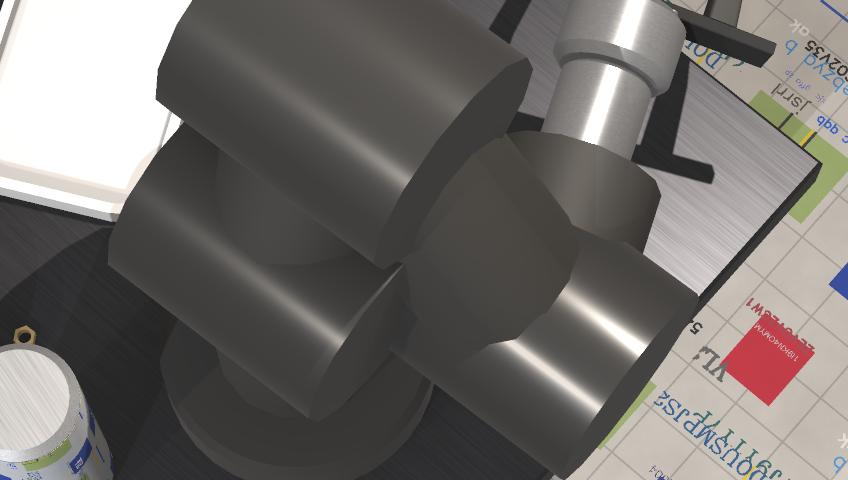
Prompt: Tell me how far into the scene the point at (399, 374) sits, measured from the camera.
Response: 1.198 m

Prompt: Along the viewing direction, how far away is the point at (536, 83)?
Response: 1.283 m

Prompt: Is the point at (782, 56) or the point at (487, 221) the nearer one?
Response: the point at (487, 221)

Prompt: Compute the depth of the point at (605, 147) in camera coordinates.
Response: 1.115 m

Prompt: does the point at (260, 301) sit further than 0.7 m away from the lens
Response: yes

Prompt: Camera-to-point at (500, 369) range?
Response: 1.068 m

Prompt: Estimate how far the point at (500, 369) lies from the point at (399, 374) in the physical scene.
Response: 0.137 m

